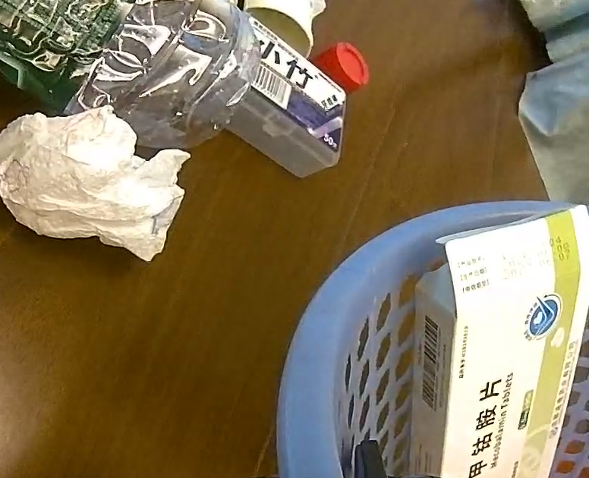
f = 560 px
If I'm looking through this camera, how far away is pixel <508, 7> (inches)? Digits only.
=> 28.8
If I'm looking through this camera, how far away is pixel <211, 416> (inches)? Digits only.
=> 8.3
If I'm looking through this camera, how far away is pixel <84, 129> (inches)? Digits only.
=> 6.6
If I'm looking through this camera, how far away is pixel <203, 299> (inches)? Digits only.
=> 9.0
If I'm looking through this camera, how far away is pixel <62, 198> (inches)? Digits only.
=> 6.7
If I'm looking through this camera, how far away is pixel <411, 62> (inches)? Digits only.
=> 17.8
depth of pixel <143, 407>
I need it in inches. Digits only.
=> 7.5
